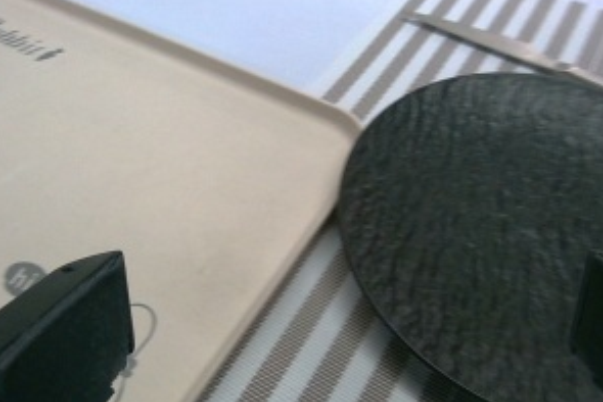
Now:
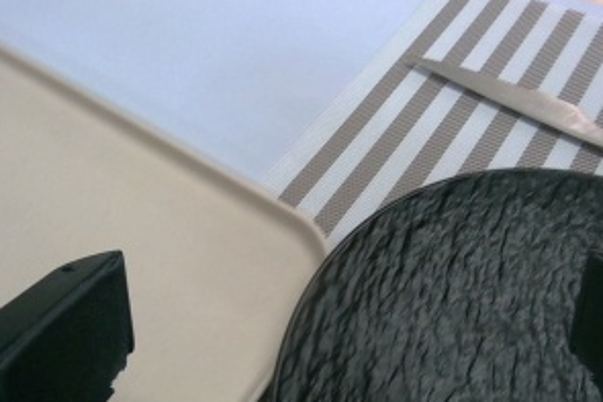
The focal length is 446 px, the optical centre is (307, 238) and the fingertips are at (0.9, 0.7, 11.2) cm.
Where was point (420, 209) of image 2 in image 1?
[428, 98]
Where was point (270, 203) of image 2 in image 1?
[317, 101]
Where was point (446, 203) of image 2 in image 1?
[447, 94]
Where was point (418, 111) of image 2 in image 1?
[415, 48]
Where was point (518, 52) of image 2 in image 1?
[485, 10]
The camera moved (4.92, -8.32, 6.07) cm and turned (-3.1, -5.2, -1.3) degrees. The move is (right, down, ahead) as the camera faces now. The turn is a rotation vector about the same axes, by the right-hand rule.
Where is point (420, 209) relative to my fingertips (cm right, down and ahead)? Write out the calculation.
Match in image 1: (428, 98)
Lens distortion: small
Without the rotation = (428, 98) rotated by (3.1, 5.2, 1.3) degrees = (479, 70)
Parallax in y = 70 - 209 = -139 px
Pixels from centre = 70 - 238 = -168 px
Depth = (focal length * move down - pixels from centre * move ahead) / parallax = (446 * (-8.32) - (-168) * 6.07) / (-139) = (-3710.72 - (-1019.76)) / (-139) = -2690.96 / (-139) = 19.4 cm
Right of the camera = (x - centre x) * depth / focal length = (420 - 307) * 19.4 / 446 = 4.9 cm
Down from the camera = (y - centre y) * depth / focal length = (209 - 238) * 19.4 / 446 = -1.3 cm
Offset = (right, down, depth) - fingertips = (4.9, -1.3, 19.4) - (0.9, 0.7, 11.2) = (4.0, -2.0, 8.2) cm
Between the fingers? no
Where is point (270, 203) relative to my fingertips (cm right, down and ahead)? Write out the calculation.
Match in image 1: (317, 101)
Lens distortion: small
Without the rotation = (317, 101) rotated by (3.1, 5.2, 1.3) degrees = (362, 74)
Parallax in y = 74 - 203 = -129 px
Pixels from centre = 74 - 238 = -164 px
Depth = (focal length * move down - pixels from centre * move ahead) / parallax = (446 * (-8.32) - (-164) * 6.07) / (-129) = (-3710.72 - (-995.48)) / (-129) = -2715.24 / (-129) = 21.0 cm
Right of the camera = (x - centre x) * depth / focal length = (270 - 307) * 21.0 / 446 = -1.7 cm
Down from the camera = (y - centre y) * depth / focal length = (203 - 238) * 21.0 / 446 = -1.6 cm
Offset = (right, down, depth) - fingertips = (-1.7, -1.6, 21.0) - (0.9, 0.7, 11.2) = (-2.6, -2.3, 9.8) cm
Between the fingers? no
